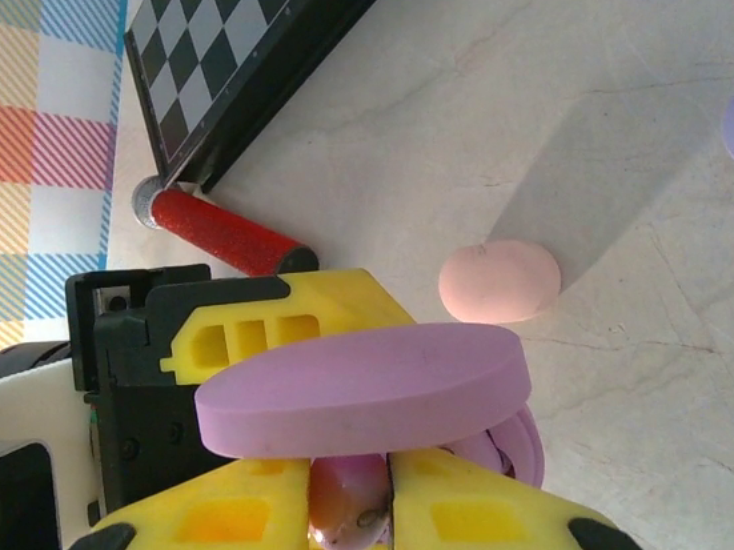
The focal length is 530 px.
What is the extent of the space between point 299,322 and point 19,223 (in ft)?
2.096

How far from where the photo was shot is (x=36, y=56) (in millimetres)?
584

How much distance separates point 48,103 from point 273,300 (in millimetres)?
637

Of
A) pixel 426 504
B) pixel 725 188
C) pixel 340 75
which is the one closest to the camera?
pixel 426 504

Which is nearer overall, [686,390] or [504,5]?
[686,390]

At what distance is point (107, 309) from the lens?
0.151m

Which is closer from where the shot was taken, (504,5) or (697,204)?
(697,204)

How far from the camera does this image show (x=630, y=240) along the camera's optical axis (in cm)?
24.2

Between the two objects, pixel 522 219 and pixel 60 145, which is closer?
pixel 522 219

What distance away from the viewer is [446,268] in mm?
278

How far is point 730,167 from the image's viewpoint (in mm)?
216

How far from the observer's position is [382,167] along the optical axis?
1.109 feet

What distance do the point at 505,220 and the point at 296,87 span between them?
0.199 m

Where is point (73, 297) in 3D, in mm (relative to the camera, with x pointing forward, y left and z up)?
(147, 85, -7)

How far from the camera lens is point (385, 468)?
0.277ft

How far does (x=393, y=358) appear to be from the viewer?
88 millimetres

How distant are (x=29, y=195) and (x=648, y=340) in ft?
2.188

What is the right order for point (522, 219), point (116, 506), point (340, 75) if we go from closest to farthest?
point (116, 506)
point (522, 219)
point (340, 75)

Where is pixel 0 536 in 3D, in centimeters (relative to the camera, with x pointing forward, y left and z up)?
(10.5, 7.6, -5.4)

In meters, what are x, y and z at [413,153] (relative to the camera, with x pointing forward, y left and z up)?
(0.321, -0.028, 0.074)

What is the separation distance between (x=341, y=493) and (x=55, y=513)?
0.082 meters

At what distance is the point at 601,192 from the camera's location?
0.819ft

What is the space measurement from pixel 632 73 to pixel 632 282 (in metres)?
0.094
